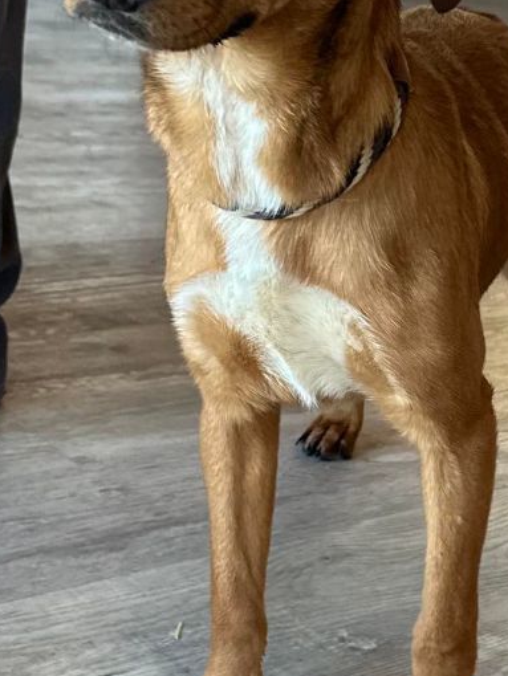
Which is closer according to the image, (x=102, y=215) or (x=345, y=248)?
(x=345, y=248)

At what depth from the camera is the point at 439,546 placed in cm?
141

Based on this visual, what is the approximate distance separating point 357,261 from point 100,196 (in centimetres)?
177

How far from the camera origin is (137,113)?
3.76 meters

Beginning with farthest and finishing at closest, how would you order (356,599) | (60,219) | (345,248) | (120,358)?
(60,219) > (120,358) > (356,599) > (345,248)

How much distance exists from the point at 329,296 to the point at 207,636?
484 millimetres

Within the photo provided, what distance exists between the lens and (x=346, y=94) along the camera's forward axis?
4.41 feet

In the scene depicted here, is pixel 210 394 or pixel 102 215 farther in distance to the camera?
pixel 102 215

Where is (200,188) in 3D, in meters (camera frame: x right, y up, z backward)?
(-0.05, 0.14, -1.41)

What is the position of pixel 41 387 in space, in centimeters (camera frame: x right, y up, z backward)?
(-32, -7, -222)

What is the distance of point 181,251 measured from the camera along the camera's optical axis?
146cm

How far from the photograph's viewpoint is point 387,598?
1.76 m

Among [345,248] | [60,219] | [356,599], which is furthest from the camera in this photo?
[60,219]

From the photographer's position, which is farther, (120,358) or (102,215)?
(102,215)

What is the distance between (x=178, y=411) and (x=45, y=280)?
21.3 inches

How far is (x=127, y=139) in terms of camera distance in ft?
11.5

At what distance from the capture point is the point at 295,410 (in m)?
2.27

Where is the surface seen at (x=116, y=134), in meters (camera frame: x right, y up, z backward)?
(-0.33, 0.49, -3.53)

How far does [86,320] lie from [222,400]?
1.03m

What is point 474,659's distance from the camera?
1454mm

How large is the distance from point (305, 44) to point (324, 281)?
222mm

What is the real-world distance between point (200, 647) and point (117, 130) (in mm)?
2122

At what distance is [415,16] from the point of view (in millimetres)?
1775
